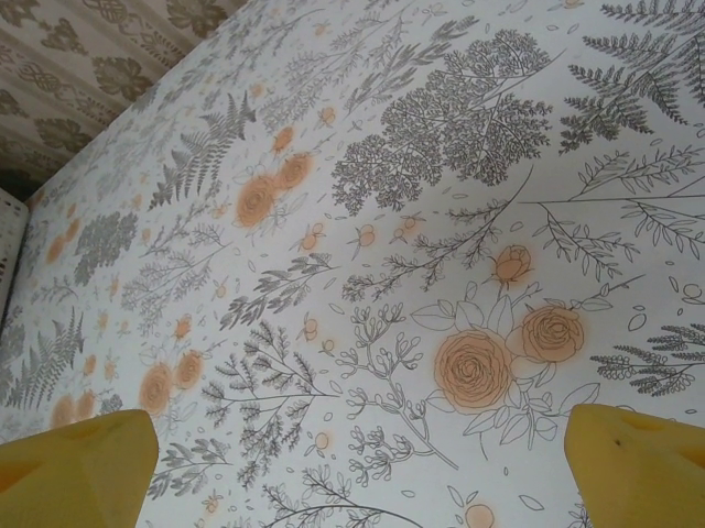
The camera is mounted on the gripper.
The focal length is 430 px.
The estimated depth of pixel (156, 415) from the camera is 33.3 centimetres.
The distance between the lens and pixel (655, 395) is 16.9 centimetres.
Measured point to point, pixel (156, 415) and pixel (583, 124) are 35.1 centimetres apart.
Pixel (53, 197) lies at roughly 61.4 centimetres from the camera.
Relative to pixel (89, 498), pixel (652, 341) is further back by 10.3 centimetres.
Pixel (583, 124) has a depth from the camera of 21.9 centimetres.
